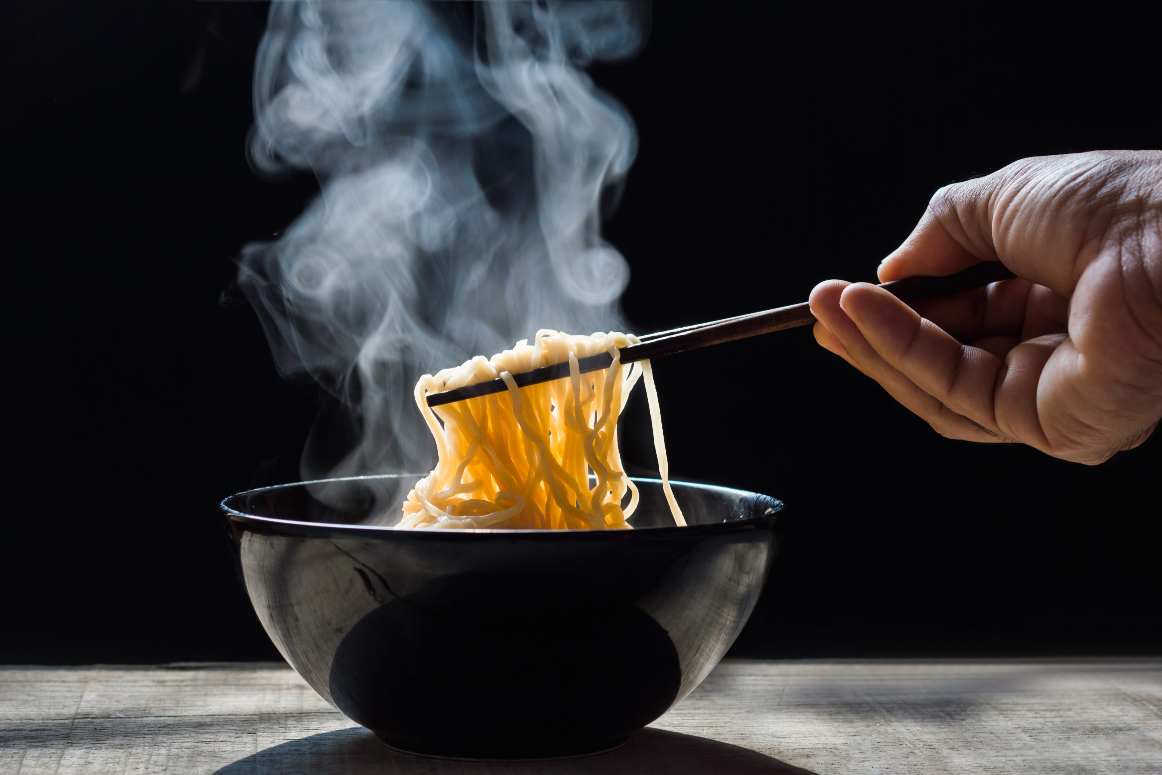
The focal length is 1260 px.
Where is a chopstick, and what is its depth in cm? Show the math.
Location: (730, 331)
Edges: (428, 401), (1009, 271)
Size in pixels = √((1009 - 428)² + (401 - 271)²) = 595 px
Actual size ≈ 20.3 cm
Distance = focal length · actual size / size in pixels = 1260 · 20.3 / 595 = 43.0 cm
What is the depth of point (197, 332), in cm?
57.9
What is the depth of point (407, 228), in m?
0.582
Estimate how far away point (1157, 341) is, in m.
0.377
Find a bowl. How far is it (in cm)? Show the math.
Location: (501, 614)
Edges: (255, 609), (743, 618)
Size in pixels = √((743 - 255)² + (618 - 609)²) = 488 px
Actual size ≈ 13.8 cm
Distance = focal length · actual size / size in pixels = 1260 · 13.8 / 488 = 35.6 cm
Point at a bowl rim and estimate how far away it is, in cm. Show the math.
Location: (474, 534)
Edges: (218, 507), (776, 516)
Size in pixels = √((776 - 218)² + (516 - 507)²) = 558 px
Actual size ≈ 15.5 cm
Distance = focal length · actual size / size in pixels = 1260 · 15.5 / 558 = 35.0 cm
